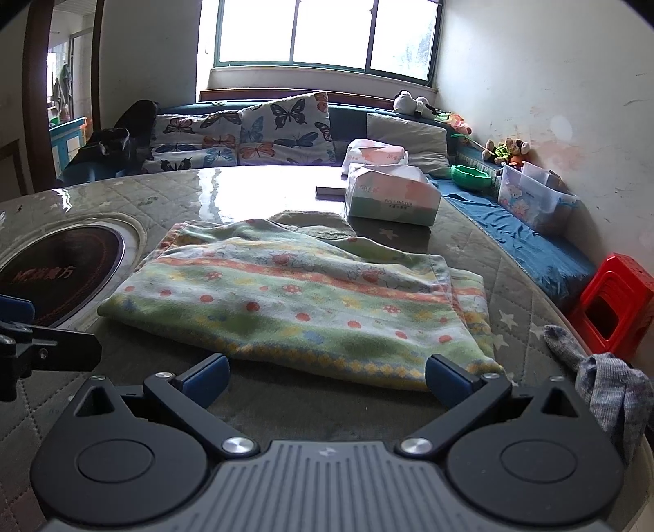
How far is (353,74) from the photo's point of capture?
2248 millimetres

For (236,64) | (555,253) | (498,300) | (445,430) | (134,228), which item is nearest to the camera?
(445,430)

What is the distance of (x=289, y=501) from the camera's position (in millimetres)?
41

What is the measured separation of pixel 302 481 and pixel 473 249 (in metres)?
0.385

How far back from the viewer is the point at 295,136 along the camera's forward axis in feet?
5.629

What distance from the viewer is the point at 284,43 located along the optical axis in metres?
2.079

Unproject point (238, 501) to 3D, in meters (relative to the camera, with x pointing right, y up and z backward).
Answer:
(-0.015, -0.036, -0.039)

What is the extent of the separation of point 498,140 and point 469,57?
88.9 centimetres

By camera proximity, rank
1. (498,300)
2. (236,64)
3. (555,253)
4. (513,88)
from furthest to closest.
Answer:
(236,64) > (513,88) > (555,253) > (498,300)

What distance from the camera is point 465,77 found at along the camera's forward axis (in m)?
1.973

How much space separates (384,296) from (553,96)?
2.005 m

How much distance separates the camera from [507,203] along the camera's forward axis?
1.464 meters

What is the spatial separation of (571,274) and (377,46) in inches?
101.73

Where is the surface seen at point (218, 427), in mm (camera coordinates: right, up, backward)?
(-25, -34, -62)

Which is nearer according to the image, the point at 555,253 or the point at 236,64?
the point at 555,253

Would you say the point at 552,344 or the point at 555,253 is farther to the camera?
the point at 555,253

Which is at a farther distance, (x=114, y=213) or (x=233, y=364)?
(x=114, y=213)

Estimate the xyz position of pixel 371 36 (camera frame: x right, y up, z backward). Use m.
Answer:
(0.415, 2.315, -2.121)

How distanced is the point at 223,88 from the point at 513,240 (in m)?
2.446

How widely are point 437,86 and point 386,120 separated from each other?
1254 mm

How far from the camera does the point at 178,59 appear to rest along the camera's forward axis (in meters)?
1.441

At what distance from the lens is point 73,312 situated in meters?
0.209

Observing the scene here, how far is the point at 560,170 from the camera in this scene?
128.8 cm
